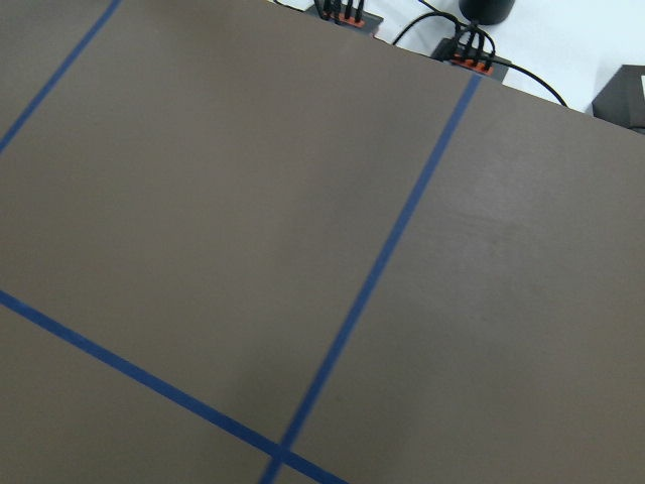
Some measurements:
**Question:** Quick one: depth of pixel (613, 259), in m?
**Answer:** 0.402 m

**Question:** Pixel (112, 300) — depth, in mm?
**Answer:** 410 mm

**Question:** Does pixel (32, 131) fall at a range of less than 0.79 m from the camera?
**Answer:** yes

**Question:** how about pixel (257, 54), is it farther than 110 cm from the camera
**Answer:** no

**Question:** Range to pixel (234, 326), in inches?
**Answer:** 15.7 in

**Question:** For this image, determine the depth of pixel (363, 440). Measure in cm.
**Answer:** 36.5 cm

